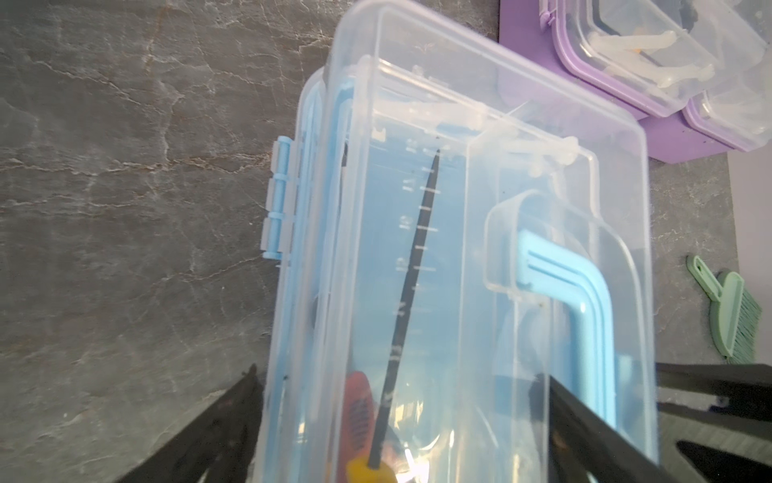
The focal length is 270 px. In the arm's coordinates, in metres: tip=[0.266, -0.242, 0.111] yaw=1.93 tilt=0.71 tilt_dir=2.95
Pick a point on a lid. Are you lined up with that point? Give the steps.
Lid: at (655, 51)
Going straight down, the gripper lands at: (329, 335)
Gap right in the image ≈ 0.217 m
Gap up in the image ≈ 0.191 m
Image right, in the arm's axes = (cos(yaw), sin(yaw)) = (cos(1.93), sin(1.93)) = (-0.352, 0.936)
Image up, in the arm's axes = (-sin(yaw), cos(yaw)) = (-0.936, -0.352)
Move = gap right × image right + gap up × image up = 0.217 × (-0.352, 0.936) + 0.191 × (-0.936, -0.352) = (-0.255, 0.136) m
Goal = tip + move = (0.266, -0.242) + (-0.255, 0.136) = (0.011, -0.106) m
Distance to move = √((-0.255)² + 0.136²) = 0.289 m
Lined up (within 0.02 m)? 0.289 ≥ 0.02, so no
